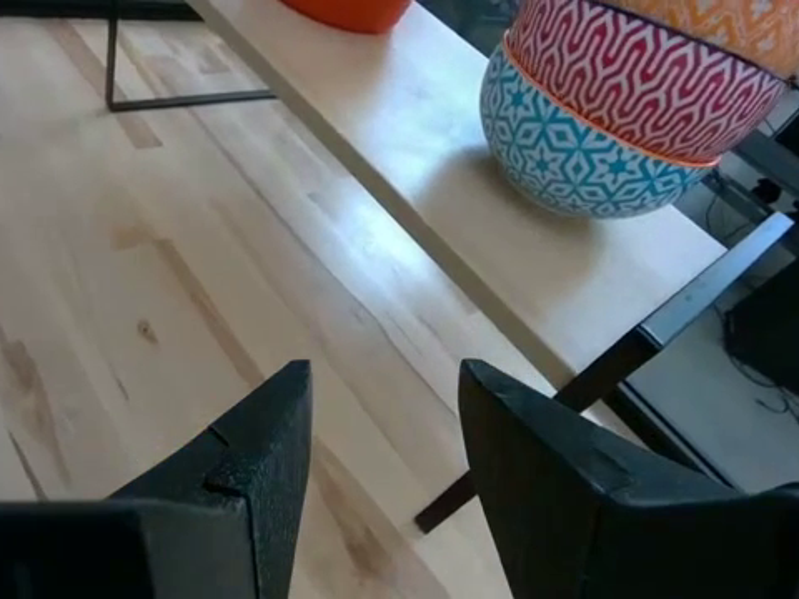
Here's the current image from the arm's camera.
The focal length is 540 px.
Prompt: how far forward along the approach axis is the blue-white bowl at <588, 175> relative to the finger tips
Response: Around 13.7 centimetres forward.

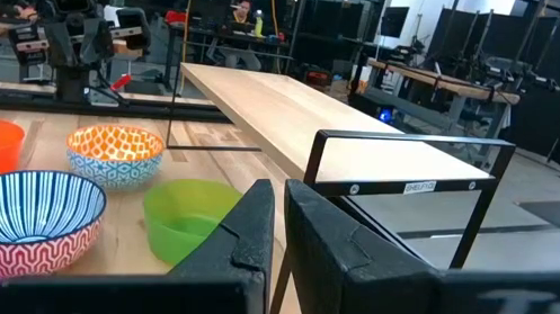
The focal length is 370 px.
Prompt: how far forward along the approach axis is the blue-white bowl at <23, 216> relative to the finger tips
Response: Around 19.1 centimetres forward.

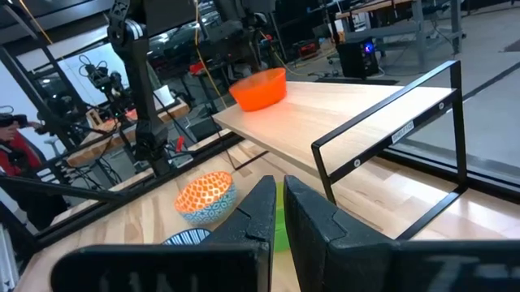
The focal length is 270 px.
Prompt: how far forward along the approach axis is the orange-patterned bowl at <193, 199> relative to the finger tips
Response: Around 35.8 centimetres forward.

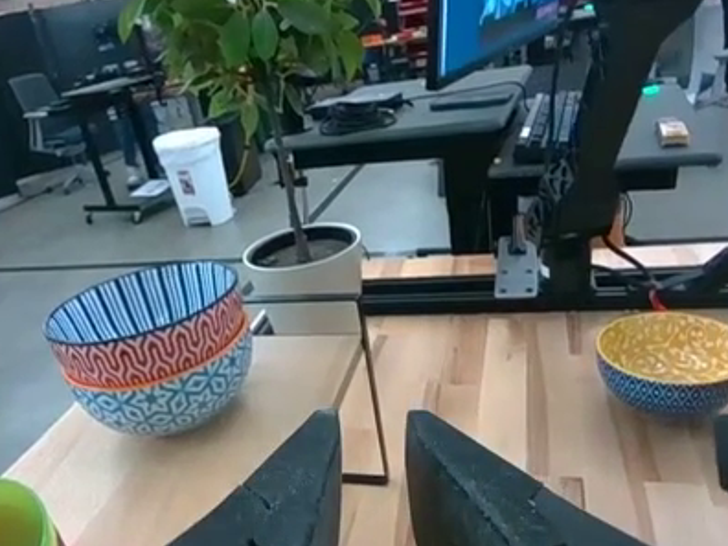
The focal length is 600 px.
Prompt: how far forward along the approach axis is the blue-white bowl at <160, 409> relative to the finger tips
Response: Around 20.6 centimetres forward.

